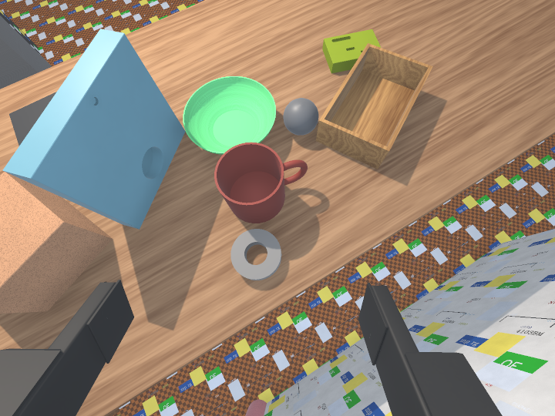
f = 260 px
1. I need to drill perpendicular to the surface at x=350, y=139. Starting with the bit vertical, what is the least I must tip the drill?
Approximately 89 deg
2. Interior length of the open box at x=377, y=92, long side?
Approximately 16.3 cm
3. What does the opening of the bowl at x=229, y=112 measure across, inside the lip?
Approximately 14.4 cm
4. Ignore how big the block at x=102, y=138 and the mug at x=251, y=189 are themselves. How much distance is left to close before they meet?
Approximately 11.3 cm
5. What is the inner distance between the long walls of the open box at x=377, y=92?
Approximately 9.9 cm
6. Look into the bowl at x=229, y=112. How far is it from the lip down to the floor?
Approximately 3.9 cm
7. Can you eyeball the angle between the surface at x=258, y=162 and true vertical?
Approximately 0 deg
